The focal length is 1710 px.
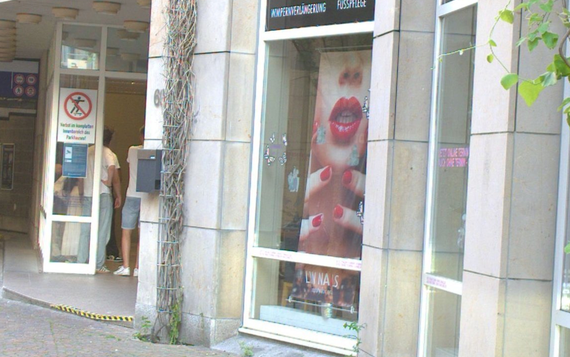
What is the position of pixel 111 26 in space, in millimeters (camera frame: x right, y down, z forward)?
(-2146, -1868, 21092)

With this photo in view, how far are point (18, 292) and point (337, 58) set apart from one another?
4701 millimetres

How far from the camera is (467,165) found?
457 inches

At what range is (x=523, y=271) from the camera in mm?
8785

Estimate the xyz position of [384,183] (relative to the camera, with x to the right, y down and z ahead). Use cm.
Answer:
(71, 3, 1231)

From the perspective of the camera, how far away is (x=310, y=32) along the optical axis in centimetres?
1393

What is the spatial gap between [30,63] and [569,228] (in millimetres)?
20779

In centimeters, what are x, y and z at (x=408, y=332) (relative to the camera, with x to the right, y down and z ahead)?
(84, 104, 1176)

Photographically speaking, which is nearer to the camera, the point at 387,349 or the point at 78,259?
the point at 387,349

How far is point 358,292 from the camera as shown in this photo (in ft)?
43.8

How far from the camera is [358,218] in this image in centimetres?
1335

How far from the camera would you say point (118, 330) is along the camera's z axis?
15620 millimetres

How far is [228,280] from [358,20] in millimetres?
2536

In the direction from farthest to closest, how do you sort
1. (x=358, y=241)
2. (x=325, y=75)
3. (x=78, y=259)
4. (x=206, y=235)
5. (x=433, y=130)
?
(x=78, y=259), (x=325, y=75), (x=206, y=235), (x=358, y=241), (x=433, y=130)

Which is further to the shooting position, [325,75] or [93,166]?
[93,166]

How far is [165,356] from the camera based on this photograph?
45.1 feet

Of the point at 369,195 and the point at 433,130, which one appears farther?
the point at 369,195

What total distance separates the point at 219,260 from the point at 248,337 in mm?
693

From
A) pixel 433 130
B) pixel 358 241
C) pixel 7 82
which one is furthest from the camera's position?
pixel 7 82

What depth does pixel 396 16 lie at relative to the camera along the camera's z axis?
478 inches

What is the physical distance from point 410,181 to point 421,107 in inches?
20.0

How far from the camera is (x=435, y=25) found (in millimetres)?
11723

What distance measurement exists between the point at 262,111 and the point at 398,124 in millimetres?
2823
